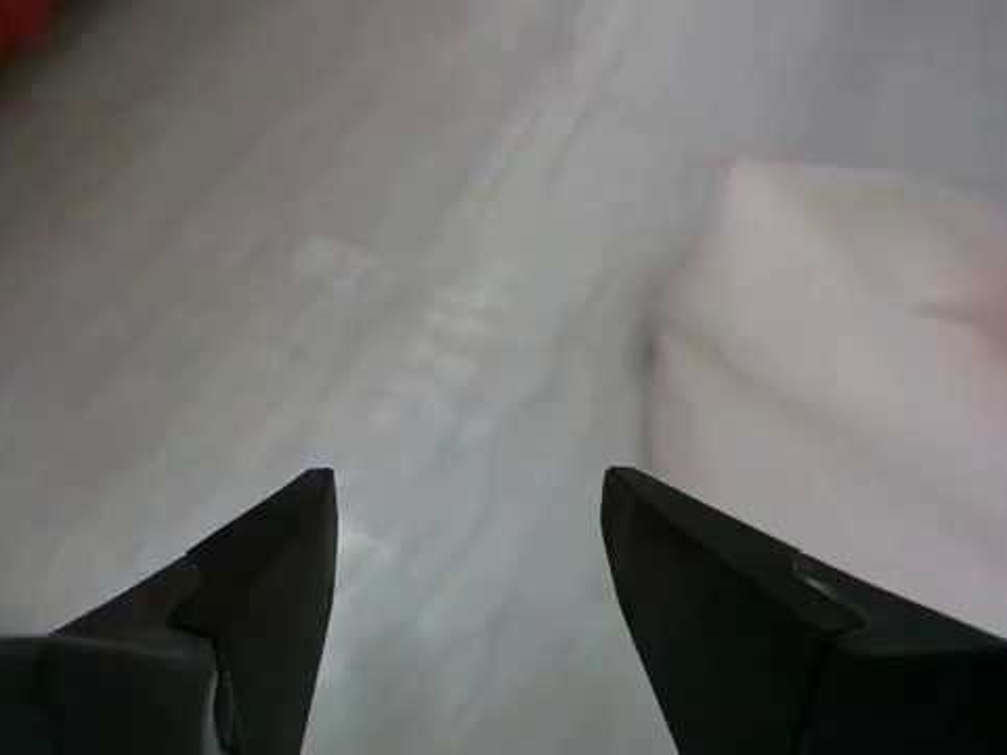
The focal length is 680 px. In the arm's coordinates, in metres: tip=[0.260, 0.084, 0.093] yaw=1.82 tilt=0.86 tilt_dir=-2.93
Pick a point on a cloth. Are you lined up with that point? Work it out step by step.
Cloth: at (865, 334)
Where the gripper would land if lowered straight down: (429, 610)
Gap right in the picture ≈ 0.149 m
Gap up in the picture ≈ 0.090 m
Picture right, in the arm's axes = (cos(yaw), sin(yaw)) = (cos(1.82), sin(1.82)) = (-0.247, 0.969)
Picture up, in the arm's axes = (-sin(yaw), cos(yaw)) = (-0.969, -0.247)
Move = gap right * picture right + gap up * picture up = 0.149 * (-0.247, 0.969) + 0.090 * (-0.969, -0.247) = (-0.124, 0.122) m
Target = tip + move = (0.260, 0.084) + (-0.124, 0.122) = (0.136, 0.206) m
Length of the move = sqrt((-0.124)^2 + 0.122^2) = 0.174 m
Lined up (within 0.02 m)? 0.174 >= 0.02, so no
